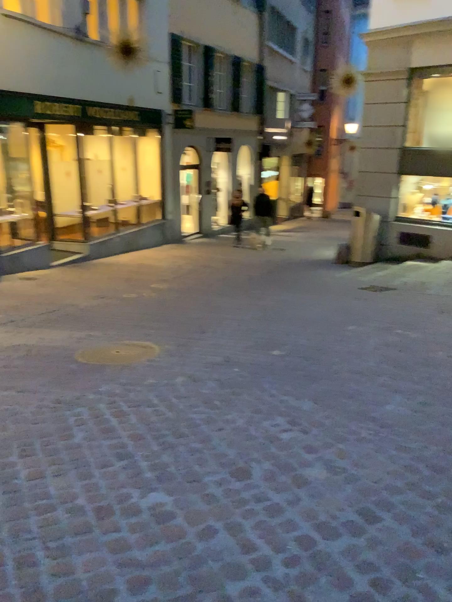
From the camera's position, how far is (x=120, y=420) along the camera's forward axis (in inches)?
111

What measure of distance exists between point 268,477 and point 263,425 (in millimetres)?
522

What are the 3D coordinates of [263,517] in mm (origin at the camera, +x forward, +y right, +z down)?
(1997, 155, 894)

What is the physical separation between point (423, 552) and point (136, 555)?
1.04 meters

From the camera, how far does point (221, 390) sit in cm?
327

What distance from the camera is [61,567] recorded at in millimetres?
1726

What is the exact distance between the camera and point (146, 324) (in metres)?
4.94

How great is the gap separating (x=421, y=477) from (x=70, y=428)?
5.91 ft

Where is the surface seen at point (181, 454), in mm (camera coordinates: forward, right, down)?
(2477, -217, 793)

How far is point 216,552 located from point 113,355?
2.42 metres

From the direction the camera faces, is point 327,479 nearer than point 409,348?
Yes

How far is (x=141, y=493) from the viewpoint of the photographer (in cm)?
215

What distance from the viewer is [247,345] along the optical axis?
4195 millimetres

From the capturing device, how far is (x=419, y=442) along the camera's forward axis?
8.57 ft

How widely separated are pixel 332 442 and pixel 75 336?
2803mm

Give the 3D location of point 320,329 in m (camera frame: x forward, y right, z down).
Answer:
(4.73, 0.90, 0.33)

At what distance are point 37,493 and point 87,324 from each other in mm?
2971

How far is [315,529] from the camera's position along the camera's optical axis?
1932mm

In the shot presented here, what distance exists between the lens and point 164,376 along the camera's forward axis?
3525 mm
